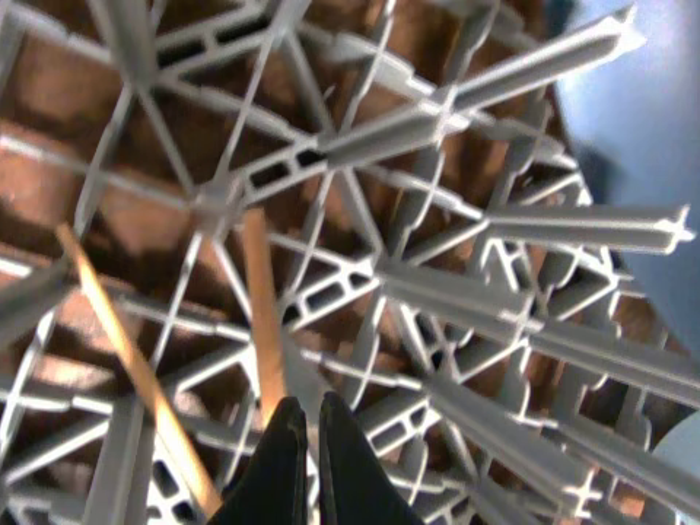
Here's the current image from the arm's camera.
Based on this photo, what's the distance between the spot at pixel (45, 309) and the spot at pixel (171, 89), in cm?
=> ~8.3 cm
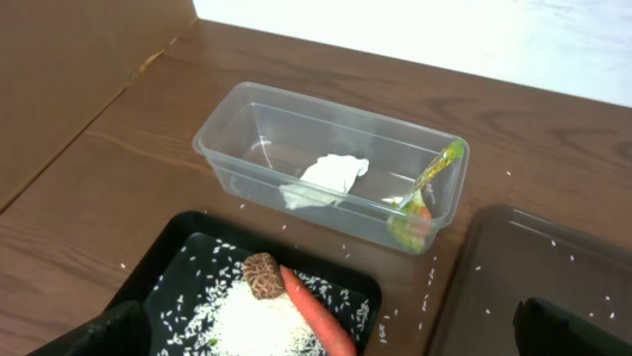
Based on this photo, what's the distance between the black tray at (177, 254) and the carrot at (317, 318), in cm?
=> ~19.6 cm
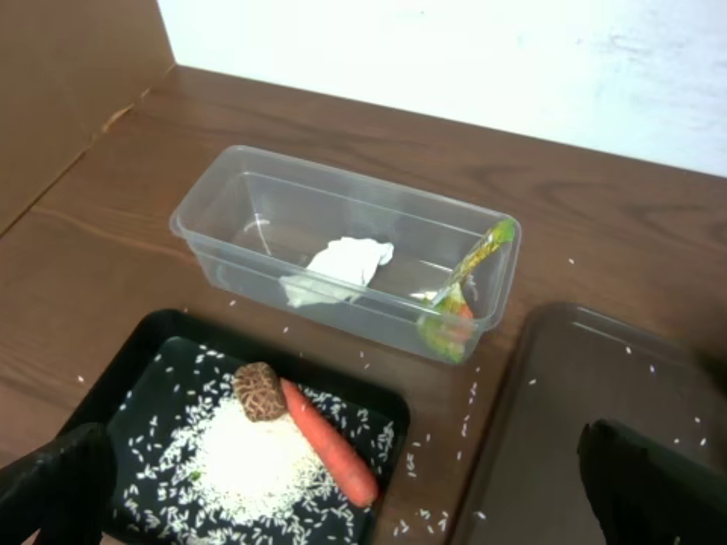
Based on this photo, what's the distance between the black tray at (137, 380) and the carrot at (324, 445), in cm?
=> ~19.5 cm
